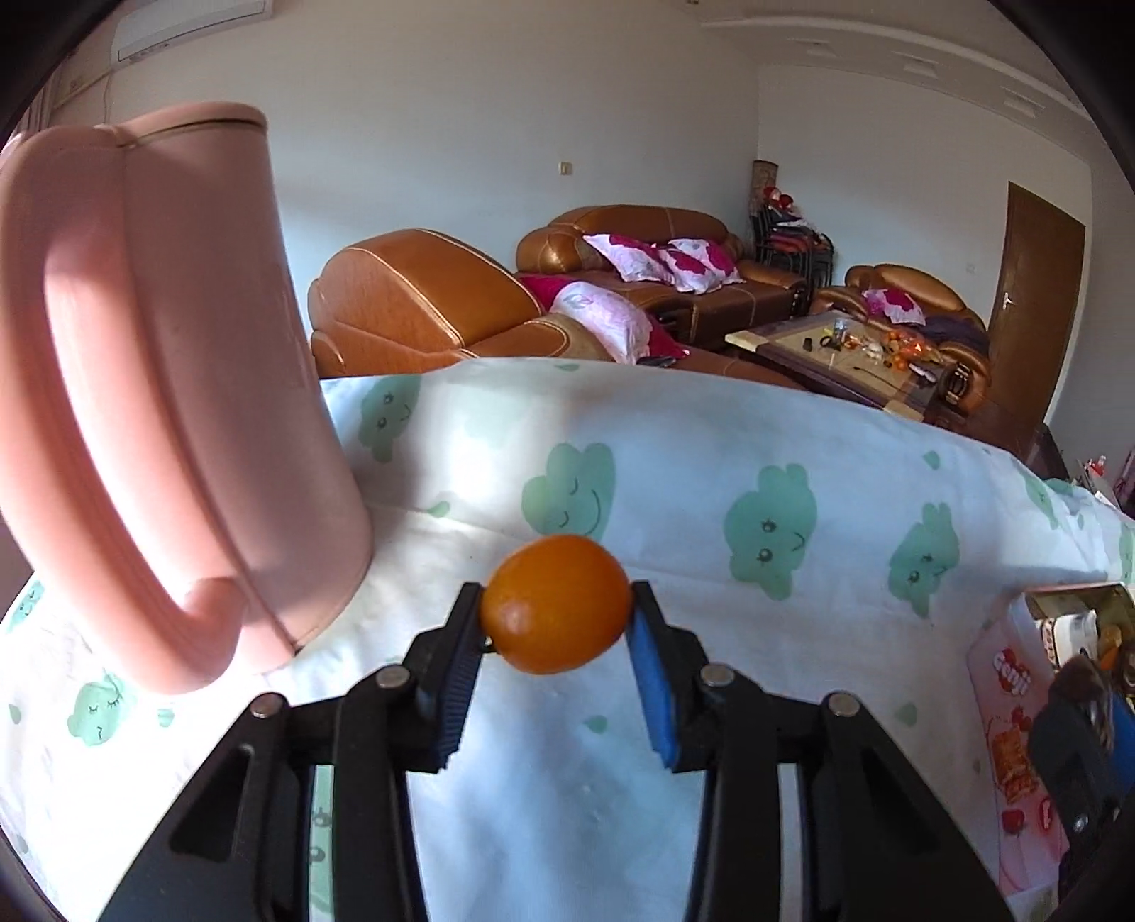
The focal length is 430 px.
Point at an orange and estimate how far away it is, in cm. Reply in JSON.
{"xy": [557, 600], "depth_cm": 9.7}
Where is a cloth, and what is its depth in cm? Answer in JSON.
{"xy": [718, 488], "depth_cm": 18.6}
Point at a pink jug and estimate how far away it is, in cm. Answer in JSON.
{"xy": [246, 530], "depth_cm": 12.6}
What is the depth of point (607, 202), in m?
2.475
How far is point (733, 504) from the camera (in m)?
0.186
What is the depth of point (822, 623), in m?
0.163
